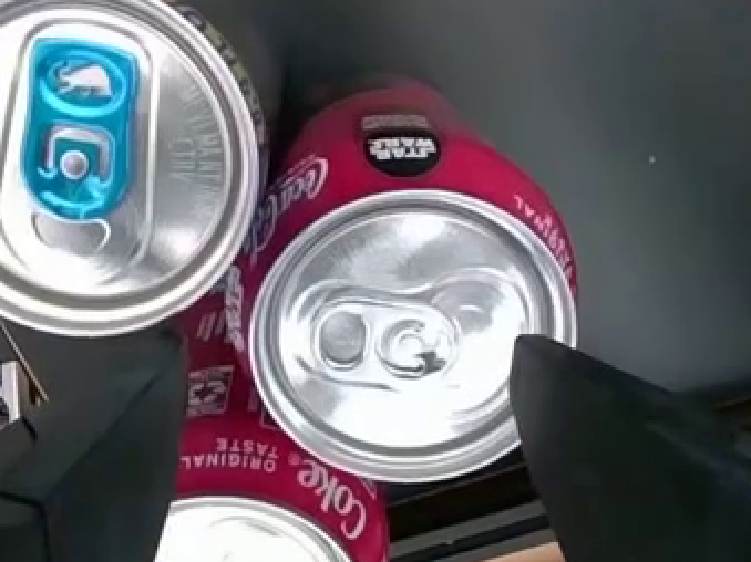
Fingertips to the red can near x=413, y=344, what's the distance in cm? Just the number.

2.0

